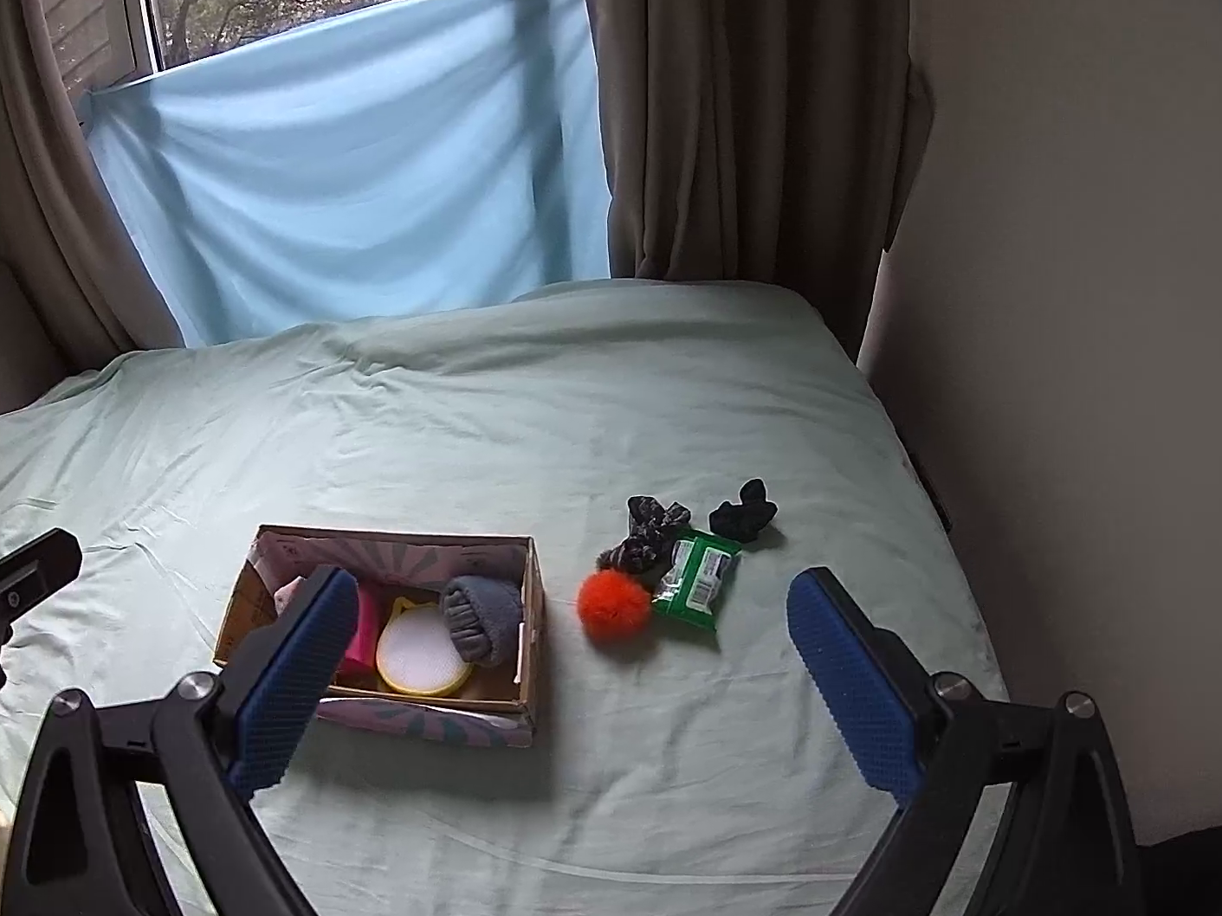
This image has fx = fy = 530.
Does the orange fluffy ball at [612, 604] stay within the width that fits between gripper fingers opened to 0.17m? Reply YES or NO.
YES

In camera-relative terms, what left/right, up/down and forward/back movement carries the orange fluffy ball at [612, 604] to the position of the green packet at [689, 584]?
0.078m right, 0.011m up and 0.020m forward

Which side of the image would the green packet at [689, 584] move toward on its way to the light blue cloth at [401, 155], the left or the right?
Left

Relative to the orange fluffy ball at [612, 604], is the light blue cloth at [401, 155] closer to or farther from the camera?
Farther

